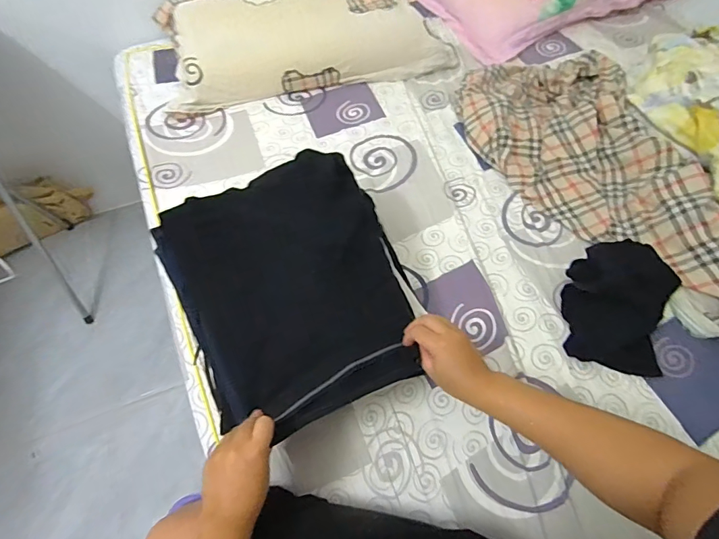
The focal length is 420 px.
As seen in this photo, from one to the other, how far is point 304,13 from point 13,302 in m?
1.142

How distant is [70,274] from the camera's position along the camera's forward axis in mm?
1322

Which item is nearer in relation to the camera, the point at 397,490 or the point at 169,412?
the point at 397,490

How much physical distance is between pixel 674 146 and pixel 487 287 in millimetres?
433

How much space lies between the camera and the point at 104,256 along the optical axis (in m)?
1.384

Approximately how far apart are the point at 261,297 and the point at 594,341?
1.596 ft

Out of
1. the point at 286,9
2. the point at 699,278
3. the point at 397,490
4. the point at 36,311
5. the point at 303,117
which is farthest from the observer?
the point at 36,311

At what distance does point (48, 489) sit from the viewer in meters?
1.008

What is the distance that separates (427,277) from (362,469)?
0.311 metres

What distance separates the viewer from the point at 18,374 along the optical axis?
1152 millimetres

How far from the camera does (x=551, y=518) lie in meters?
0.514

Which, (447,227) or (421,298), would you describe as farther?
(447,227)

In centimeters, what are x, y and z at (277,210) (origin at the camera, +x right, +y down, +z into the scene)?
(-11.7, -8.4, 60.8)

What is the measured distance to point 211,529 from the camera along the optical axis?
380mm

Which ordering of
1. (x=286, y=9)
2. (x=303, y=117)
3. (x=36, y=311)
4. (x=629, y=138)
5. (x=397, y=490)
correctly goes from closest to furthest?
(x=397, y=490)
(x=629, y=138)
(x=303, y=117)
(x=286, y=9)
(x=36, y=311)

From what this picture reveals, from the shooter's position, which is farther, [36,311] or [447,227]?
[36,311]

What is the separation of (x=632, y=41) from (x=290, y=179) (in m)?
1.044

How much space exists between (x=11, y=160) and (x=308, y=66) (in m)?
0.855

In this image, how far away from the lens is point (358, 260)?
24.01 inches

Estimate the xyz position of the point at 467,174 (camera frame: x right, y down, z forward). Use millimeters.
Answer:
(213, -188, 836)

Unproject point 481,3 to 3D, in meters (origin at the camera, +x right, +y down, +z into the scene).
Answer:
(0.313, -0.687, 1.097)

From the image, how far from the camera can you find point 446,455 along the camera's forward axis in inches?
22.13

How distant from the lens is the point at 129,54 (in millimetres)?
1080
